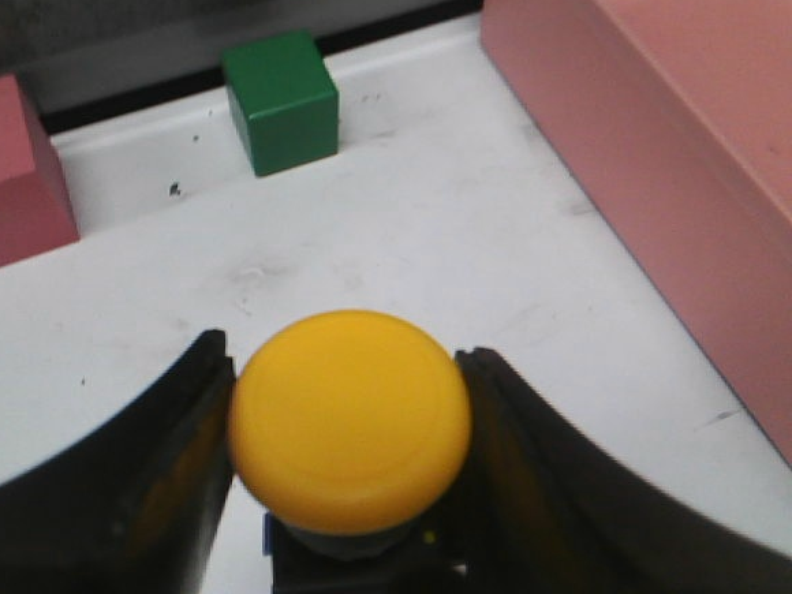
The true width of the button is 36 millimetres.
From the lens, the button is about 101 millimetres away.
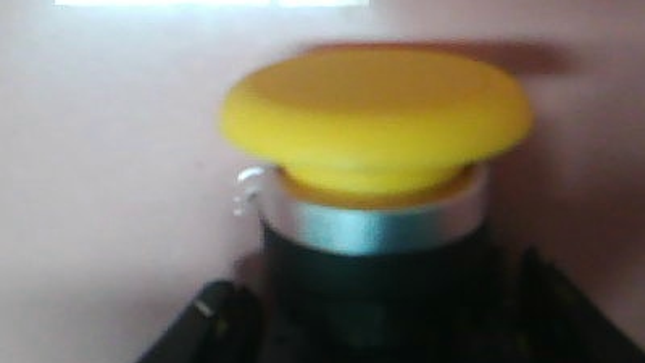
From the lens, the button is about 91 millimetres away.
